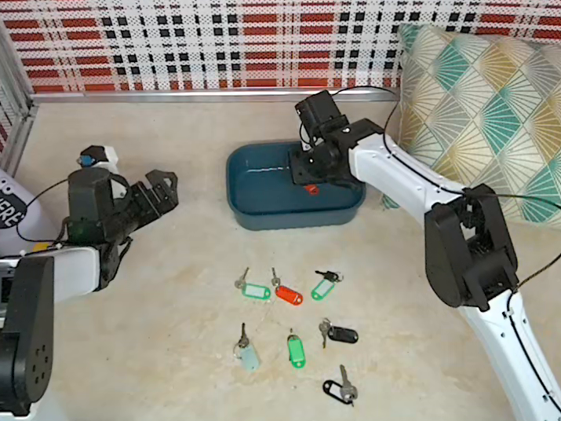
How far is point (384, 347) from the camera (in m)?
0.89
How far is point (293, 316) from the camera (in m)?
0.93
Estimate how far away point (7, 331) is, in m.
0.49
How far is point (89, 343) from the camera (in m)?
0.91
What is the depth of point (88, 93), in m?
1.29
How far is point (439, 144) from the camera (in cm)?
96.7
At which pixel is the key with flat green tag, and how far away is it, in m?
(258, 292), 0.952 m
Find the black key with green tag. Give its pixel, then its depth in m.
(323, 287), 0.957 m
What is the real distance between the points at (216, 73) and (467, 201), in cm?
72.8
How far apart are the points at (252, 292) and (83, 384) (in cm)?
28.9
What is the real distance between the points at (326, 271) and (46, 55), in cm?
74.0
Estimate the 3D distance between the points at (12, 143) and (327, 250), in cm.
71.4
